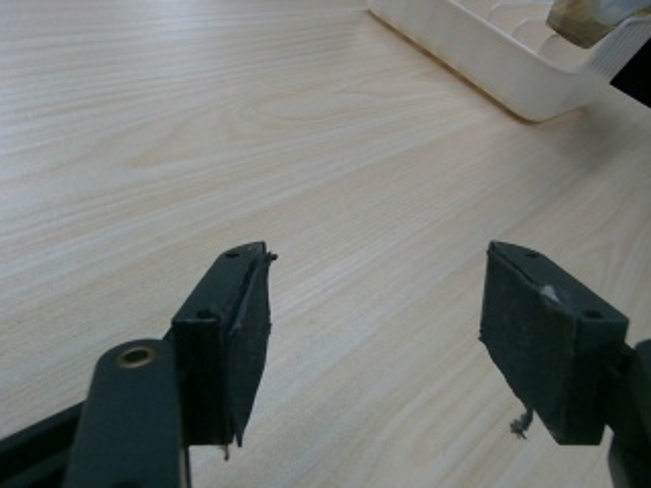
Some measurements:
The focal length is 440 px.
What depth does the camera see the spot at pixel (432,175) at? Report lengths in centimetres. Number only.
27.5
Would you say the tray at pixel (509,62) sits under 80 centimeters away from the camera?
Yes.
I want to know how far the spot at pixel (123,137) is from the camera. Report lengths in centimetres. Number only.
22.6
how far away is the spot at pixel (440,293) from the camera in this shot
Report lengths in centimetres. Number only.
21.0
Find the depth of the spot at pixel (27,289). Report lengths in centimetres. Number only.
16.1
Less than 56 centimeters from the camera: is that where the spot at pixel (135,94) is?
Yes.
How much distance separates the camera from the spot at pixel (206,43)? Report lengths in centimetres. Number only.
31.2
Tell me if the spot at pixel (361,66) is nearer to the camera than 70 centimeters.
Yes.
